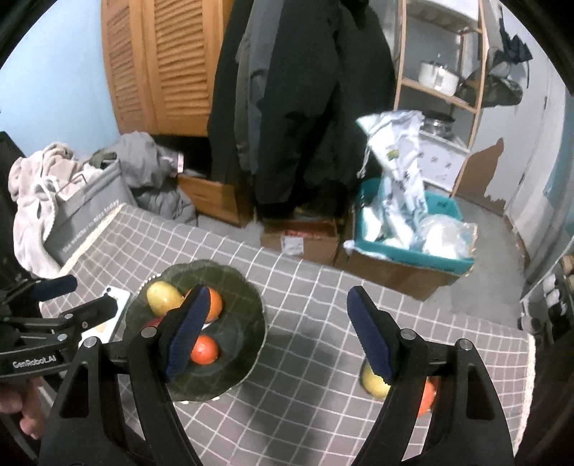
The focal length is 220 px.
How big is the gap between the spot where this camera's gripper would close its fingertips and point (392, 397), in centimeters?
9.2

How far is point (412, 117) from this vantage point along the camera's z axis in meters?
0.434

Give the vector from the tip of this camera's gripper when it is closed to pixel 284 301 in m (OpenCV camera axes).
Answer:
(0.010, 0.078, 0.224)

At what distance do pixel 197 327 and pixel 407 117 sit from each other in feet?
1.951

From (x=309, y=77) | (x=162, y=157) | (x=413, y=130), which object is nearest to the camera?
(x=309, y=77)

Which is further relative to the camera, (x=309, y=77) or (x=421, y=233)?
(x=421, y=233)

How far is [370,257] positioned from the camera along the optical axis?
502 mm

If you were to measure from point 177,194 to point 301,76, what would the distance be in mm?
744

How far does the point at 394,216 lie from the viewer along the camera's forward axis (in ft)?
1.675

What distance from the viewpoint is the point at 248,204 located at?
0.945 metres

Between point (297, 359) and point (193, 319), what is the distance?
0.799 ft

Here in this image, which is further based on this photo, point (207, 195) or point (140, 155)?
point (207, 195)

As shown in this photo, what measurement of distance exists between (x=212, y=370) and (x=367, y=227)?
485 millimetres

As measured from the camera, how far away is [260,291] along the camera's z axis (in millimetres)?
374

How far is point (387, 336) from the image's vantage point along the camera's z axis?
0.069 metres

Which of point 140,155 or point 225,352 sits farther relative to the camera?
point 140,155

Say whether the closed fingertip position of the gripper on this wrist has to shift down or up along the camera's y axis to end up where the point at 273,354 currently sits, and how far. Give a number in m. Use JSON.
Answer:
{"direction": "down", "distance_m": 0.138}

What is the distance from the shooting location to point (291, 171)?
57.3cm

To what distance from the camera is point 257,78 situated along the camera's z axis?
439 mm

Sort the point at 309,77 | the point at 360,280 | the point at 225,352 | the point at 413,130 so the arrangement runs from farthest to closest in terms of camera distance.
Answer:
the point at 413,130 > the point at 309,77 > the point at 360,280 > the point at 225,352

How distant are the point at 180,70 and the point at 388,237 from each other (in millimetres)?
843

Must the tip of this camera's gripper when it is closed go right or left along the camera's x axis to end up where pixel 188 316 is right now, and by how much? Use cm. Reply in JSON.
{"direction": "left", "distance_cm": 3.9}

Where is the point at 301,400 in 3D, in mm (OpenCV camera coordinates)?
(33, 228, 235)

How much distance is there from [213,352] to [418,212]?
1.829 feet

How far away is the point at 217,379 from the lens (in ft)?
0.879

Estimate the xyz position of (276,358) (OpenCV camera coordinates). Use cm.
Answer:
(-0.2, 17.9, 27.6)

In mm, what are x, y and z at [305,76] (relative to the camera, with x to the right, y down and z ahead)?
(62, -344, 402)
